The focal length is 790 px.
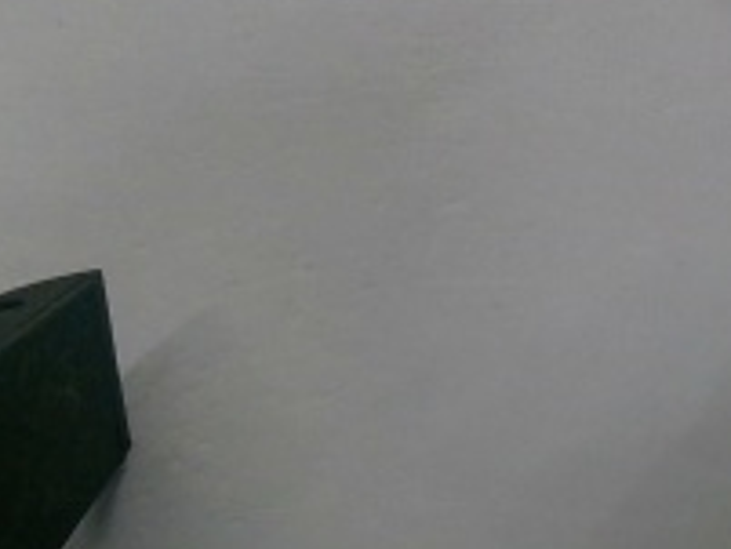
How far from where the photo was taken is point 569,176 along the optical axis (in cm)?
11.2

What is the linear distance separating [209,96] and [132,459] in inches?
2.17

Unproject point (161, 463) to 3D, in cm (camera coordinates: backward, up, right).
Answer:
(-9.8, -2.3, -2.4)

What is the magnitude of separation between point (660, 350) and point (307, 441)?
4.7cm

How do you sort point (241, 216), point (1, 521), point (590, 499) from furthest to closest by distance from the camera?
point (241, 216) → point (590, 499) → point (1, 521)

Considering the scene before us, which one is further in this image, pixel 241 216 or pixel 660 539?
pixel 241 216

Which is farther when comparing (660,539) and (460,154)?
(460,154)

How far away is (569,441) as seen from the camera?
0.311 ft

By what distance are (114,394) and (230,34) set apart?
0.213 feet

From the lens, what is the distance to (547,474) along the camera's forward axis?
3.68 inches

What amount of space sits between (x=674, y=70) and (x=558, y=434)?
62mm

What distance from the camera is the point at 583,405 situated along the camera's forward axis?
9.7cm

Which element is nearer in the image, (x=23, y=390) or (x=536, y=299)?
(x=23, y=390)

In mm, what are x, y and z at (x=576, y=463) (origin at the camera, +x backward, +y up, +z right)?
(-94, -23, 26)

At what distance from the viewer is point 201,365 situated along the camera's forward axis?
103mm

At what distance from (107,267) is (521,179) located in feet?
0.192

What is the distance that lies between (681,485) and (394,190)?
0.055 meters

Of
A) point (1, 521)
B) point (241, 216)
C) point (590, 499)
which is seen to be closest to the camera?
point (1, 521)

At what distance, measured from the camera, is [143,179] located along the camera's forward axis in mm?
117

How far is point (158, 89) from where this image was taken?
0.406ft

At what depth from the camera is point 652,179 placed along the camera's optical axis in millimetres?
111

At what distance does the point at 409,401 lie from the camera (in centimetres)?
9.9

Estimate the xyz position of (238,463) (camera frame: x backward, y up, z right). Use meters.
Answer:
(-0.097, -0.023, -0.015)
